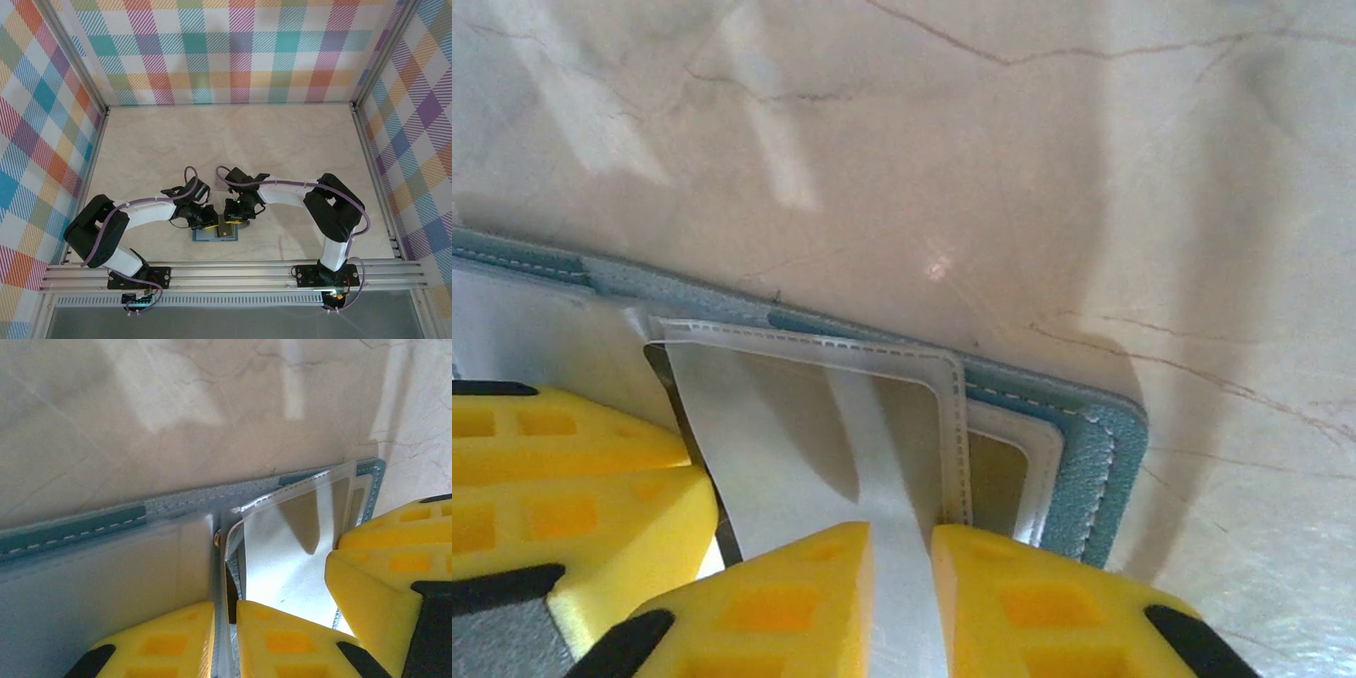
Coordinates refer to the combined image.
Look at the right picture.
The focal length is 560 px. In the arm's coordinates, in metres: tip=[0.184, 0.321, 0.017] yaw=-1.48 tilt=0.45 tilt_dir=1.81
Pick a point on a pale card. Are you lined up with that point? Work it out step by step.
Pale card: pixel (791, 453)
Spot straight below the gripper: (913, 538)
Error right in the image ≈ -0.022 m
Error up in the image ≈ 0.012 m
Image right, in the arm's axes = (cos(yaw), sin(yaw)) = (cos(-1.48), sin(-1.48)) = (0.091, -0.996)
Image up, in the arm's axes = (-sin(yaw), cos(yaw)) = (0.996, 0.091)
Move = error right × image right + error up × image up = -0.022 × (0.091, -0.996) + 0.012 × (0.996, 0.091) = (0.010, 0.023) m
Target = tip + move = (0.184, 0.321) + (0.010, 0.023) = (0.194, 0.344) m
Length of the move = √(0.010² + 0.023²) = 0.025 m
Lined up (within 0.02 m)? 0.025 ≥ 0.02, so no
